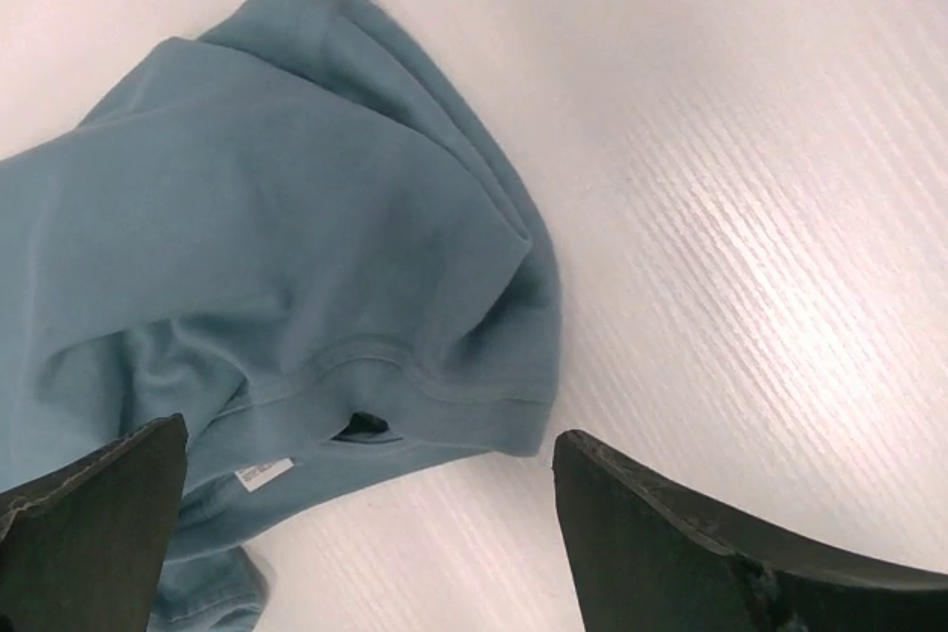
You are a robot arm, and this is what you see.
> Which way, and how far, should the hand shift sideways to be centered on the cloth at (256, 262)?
Left: 4 cm.
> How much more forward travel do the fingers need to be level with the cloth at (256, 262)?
9 cm.
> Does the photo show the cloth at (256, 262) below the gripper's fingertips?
No.
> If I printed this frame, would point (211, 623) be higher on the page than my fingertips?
No.
